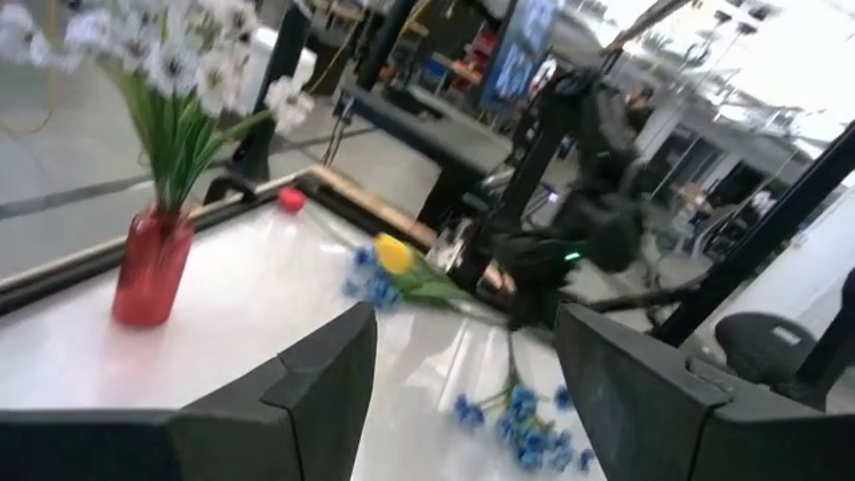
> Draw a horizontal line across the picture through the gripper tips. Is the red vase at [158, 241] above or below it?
above
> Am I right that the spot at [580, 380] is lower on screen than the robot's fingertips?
yes
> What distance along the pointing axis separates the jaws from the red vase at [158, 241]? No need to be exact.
29 cm
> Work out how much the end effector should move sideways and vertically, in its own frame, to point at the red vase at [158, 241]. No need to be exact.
27 cm to the left / 8 cm down
